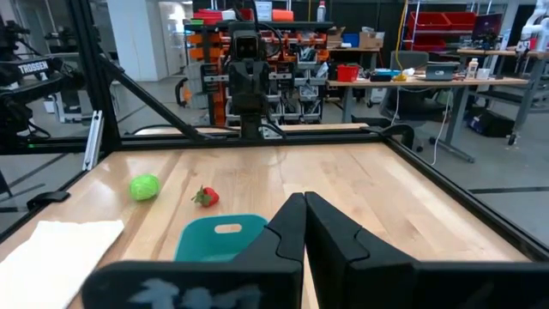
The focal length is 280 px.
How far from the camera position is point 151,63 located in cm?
505.5

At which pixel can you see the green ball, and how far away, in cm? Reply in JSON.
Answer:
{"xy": [144, 186], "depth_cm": 48.9}

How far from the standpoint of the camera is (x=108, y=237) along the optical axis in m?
0.390

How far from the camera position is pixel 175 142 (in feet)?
2.389

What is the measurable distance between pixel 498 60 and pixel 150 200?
4.418m

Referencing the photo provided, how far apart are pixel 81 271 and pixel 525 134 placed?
4.729m

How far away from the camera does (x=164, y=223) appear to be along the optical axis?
17.35 inches

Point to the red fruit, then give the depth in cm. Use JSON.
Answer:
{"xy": [204, 196], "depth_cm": 47.5}

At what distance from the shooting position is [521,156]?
2925 millimetres

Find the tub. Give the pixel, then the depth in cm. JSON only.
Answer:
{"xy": [223, 236], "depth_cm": 36.4}

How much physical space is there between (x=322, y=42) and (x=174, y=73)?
412.9 cm

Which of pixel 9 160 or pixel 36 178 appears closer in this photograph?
pixel 36 178

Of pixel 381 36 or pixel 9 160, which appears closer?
pixel 9 160

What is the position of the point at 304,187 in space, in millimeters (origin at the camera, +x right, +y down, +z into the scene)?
(56, 62, 547)

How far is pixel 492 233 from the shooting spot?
16.30 inches

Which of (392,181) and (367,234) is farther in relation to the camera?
(392,181)

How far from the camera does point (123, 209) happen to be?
1.560 ft

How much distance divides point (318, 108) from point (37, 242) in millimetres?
2194

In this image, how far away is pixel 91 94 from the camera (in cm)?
66.1

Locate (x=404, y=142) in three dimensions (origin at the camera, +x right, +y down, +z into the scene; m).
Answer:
(0.356, -0.038, 0.766)
